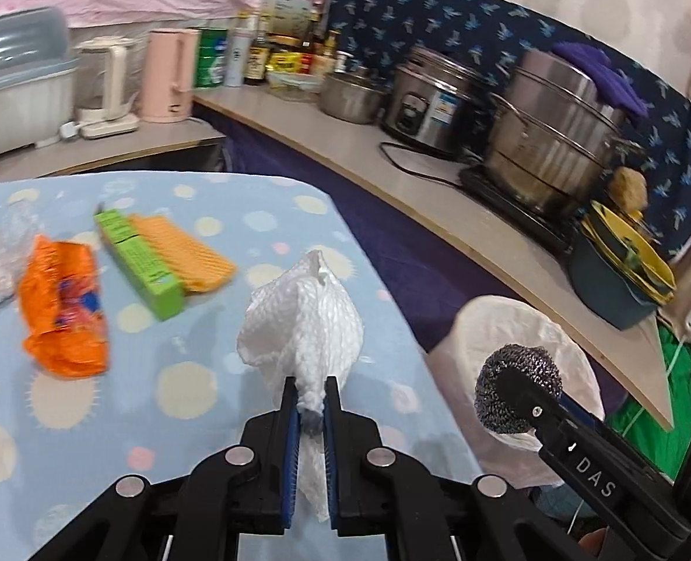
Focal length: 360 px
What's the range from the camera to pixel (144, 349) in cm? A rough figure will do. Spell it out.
twenty-seven centimetres
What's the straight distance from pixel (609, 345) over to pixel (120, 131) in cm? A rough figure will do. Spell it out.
one hundred five centimetres
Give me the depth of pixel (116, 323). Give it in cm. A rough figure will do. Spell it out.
twenty-eight centimetres
